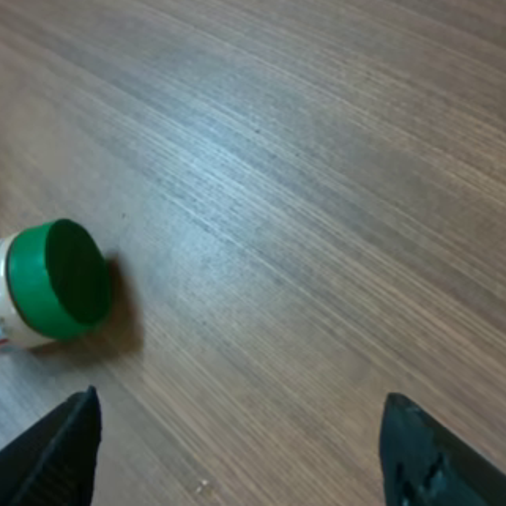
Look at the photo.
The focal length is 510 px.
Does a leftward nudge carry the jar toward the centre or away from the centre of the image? Away from the centre
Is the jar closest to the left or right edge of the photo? Left
